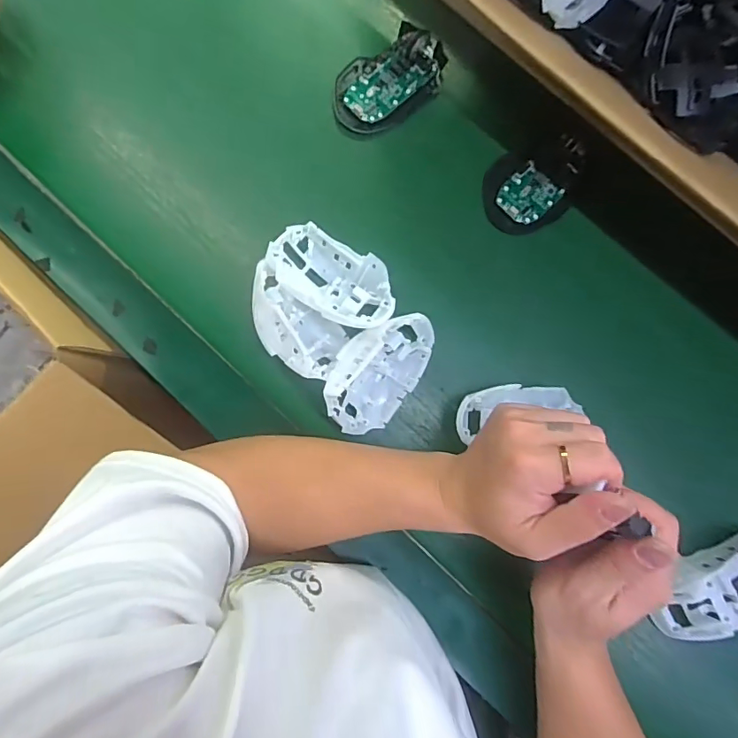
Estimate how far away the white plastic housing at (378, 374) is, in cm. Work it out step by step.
Opposite edges: (421, 313), (336, 423)
Physical size ≈ 11.8 cm
Apparent size = √((421 - 336)² + (423 - 313)²) = 139 px
Focal length ≈ 500 px
Depth = focal length · physical size / apparent size = 500 · 11.8 / 139 = 42.4 cm
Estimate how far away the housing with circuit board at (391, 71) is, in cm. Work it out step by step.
Opposite edges: (338, 123), (439, 40)
Physical size ≈ 12.4 cm
Apparent size = √((439 - 338)² + (123 - 40)²) = 131 px
Depth = focal length · physical size / apparent size = 500 · 12.4 / 131 = 47.3 cm
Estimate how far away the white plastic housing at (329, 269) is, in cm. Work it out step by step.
Opposite edges: (269, 243), (394, 310)
Physical size ≈ 12.7 cm
Apparent size = √((394 - 269)² + (310 - 243)²) = 142 px
Depth = focal length · physical size / apparent size = 500 · 12.7 / 142 = 44.7 cm
